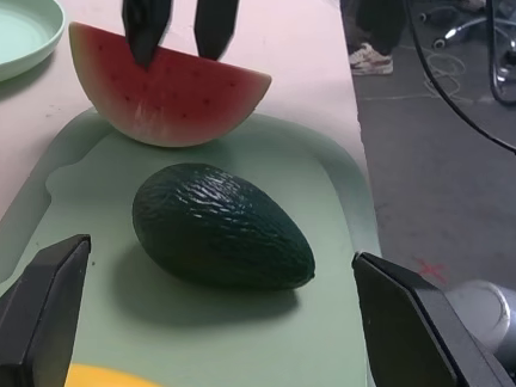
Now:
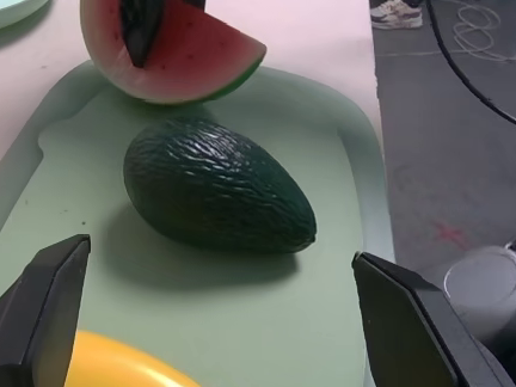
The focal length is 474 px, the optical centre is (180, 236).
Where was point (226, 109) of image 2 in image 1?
[228, 155]
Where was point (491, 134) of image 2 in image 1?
[465, 172]
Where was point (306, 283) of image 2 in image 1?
[307, 317]
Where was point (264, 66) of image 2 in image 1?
[257, 112]
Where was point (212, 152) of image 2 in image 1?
[218, 196]
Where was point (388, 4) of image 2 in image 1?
[361, 52]
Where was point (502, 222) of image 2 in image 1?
[481, 257]
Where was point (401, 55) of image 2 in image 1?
[376, 99]
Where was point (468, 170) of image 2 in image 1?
[446, 207]
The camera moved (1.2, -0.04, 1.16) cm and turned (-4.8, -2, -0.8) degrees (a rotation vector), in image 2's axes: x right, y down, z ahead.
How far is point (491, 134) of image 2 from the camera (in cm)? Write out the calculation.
Same point in image 1: (465, 172)
Lens distortion: small
Without the rotation = (465, 172) rotated by (4.8, 2, 0.8) degrees = (494, 133)
Shift in x = 494 - 491 = 3 px, too small to triangulate
Depth ~ 160.9 cm
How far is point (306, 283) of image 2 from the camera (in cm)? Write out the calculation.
Same point in image 1: (307, 317)
Lens distortion: small
Without the rotation = (307, 317) rotated by (4.8, 2, 0.8) degrees = (323, 279)
Shift in x = 323 - 306 = 17 px
Pixels from centre = 323 - 180 = 143 px
Depth = (focal length * move right - pixels from centre * move ahead) / shift = (474 * 1.2 - 143 * 1.16) / 17 = (568.8 - 165.88) / 17 = 402.92 / 17 = 23.7 cm
